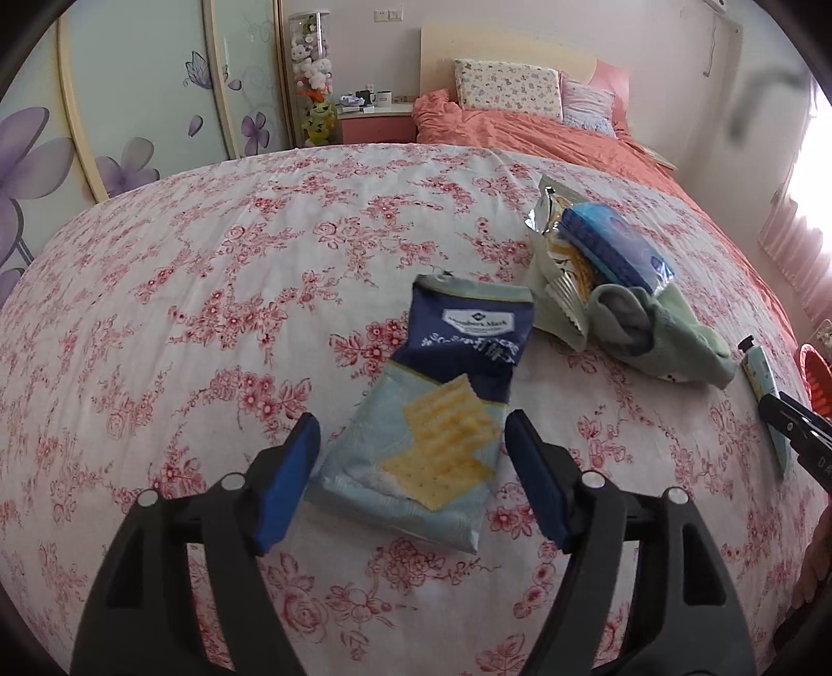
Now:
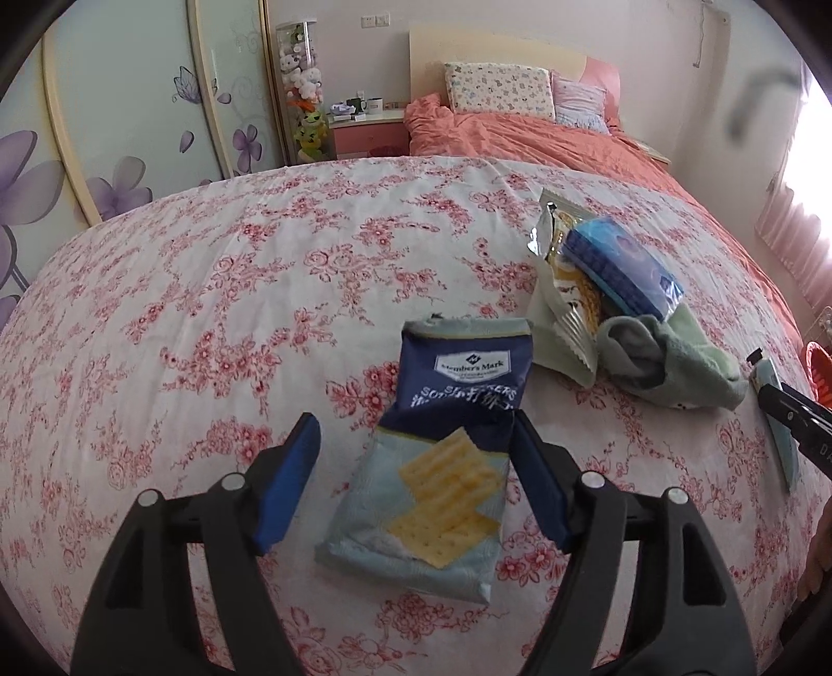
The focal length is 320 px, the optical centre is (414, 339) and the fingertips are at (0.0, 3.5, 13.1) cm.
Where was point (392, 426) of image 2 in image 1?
[402, 361]
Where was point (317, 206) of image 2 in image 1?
[327, 184]
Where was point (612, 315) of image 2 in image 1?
[603, 283]
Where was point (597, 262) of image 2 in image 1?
[591, 239]
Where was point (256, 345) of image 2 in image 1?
[264, 302]
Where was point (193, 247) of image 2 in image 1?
[205, 218]
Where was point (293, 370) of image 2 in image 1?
[298, 325]
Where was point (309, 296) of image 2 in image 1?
[317, 261]
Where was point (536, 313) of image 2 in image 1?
[532, 283]
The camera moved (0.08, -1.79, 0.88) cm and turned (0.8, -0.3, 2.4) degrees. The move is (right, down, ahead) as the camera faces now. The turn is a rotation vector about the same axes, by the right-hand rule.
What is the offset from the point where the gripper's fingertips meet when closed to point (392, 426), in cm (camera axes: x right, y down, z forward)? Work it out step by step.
Match in image 1: (402, 361)
Lens distortion: small
Corrected for the turn = (402, 361) rotated by (-0.8, 0.3, -2.4) degrees = (405, 366)
Disparity in y = 366 − 426 = -60 px
Pixels from centre = 366 − 339 = 27 px
Depth = (focal length × move down − pixels from centre × move ahead) / disparity = (320 × (-1.79) − 27 × 0.88) / (-60) = (-572.8 − 23.76) / (-60) = -596.56 / (-60) = 9.9 cm
Right of the camera = (x − centre x) × depth / focal length = (392 − 414) × 9.9 / 320 = -0.7 cm
Down from the camera = (y − centre y) × depth / focal length = (426 − 339) × 9.9 / 320 = 2.7 cm
From the fingertips = (right, down, depth) − fingertips = (-0.7, 2.7, 9.9) − (0.0, 3.5, 13.1) = (-0.7, -0.8, -3.2) cm
Between the fingers? maybe
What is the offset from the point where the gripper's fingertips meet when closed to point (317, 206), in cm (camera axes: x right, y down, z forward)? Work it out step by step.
Match in image 1: (327, 184)
Lens distortion: too large to triangulate
Depth ≈ 25.0 cm
Right of the camera ≈ -8.3 cm
Down from the camera ≈ -11.5 cm
From the fingertips = (right, down, depth) − fingertips = (-8.3, -11.5, 25.0) − (0.0, 3.5, 13.1) = (-8.3, -15.0, 11.9) cm
Between the fingers? no
